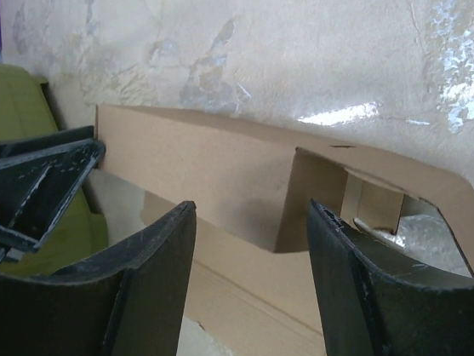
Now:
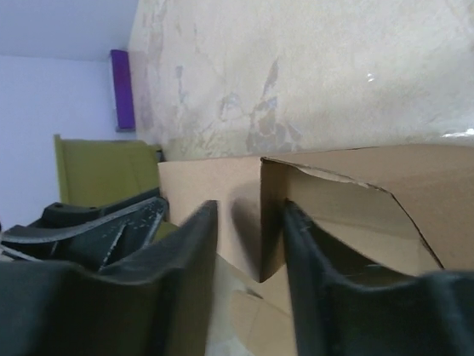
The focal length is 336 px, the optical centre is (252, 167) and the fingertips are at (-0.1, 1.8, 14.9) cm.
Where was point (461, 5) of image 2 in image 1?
[421, 21]
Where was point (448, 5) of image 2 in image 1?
[412, 18]
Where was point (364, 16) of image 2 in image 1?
[337, 4]
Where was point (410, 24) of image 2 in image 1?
[377, 23]
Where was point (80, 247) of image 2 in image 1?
out of view
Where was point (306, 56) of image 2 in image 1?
[269, 24]
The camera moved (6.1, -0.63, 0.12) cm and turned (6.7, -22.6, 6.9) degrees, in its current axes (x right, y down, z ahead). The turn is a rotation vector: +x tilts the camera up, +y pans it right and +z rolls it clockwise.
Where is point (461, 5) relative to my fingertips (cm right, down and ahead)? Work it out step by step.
Match in image 1: (421, 21)
Lens distortion: small
Without the rotation = (421, 21) rotated by (-6.7, 22.6, -6.9) degrees = (597, -7)
Parallax in x = 597 - 461 = 136 px
Pixels from centre = 597 - 252 = 345 px
Depth = (focal length * move right - pixels from centre * move ahead) / parallax = (336 * 6.1 - 345 * 0.12) / 136 = (2049.6 - 41.4) / 136 = 2008.2 / 136 = 14.8 cm
Right of the camera ≈ 9.4 cm
Down from the camera ≈ -7.3 cm
Offset = (right, down, depth) - fingertips = (9.4, -7.3, 14.8) - (-0.1, 1.8, 14.9) = (9.5, -9.1, -0.1) cm
Between the fingers? no
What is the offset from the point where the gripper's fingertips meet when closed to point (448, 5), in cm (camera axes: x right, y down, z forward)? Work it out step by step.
Match in image 1: (412, 18)
Lens distortion: small
Without the rotation = (412, 18) rotated by (-6.7, 22.6, -6.9) degrees = (582, -7)
Parallax in x = 582 - 448 = 134 px
Pixels from centre = 582 - 252 = 330 px
Depth = (focal length * move right - pixels from centre * move ahead) / parallax = (336 * 6.1 - 330 * 0.12) / 134 = (2049.6 - 39.6) / 134 = 2010 / 134 = 15.0 cm
Right of the camera ≈ 8.9 cm
Down from the camera ≈ -7.4 cm
Offset = (right, down, depth) - fingertips = (8.9, -7.4, 15.0) - (-0.1, 1.8, 14.9) = (9.0, -9.2, 0.1) cm
Between the fingers? no
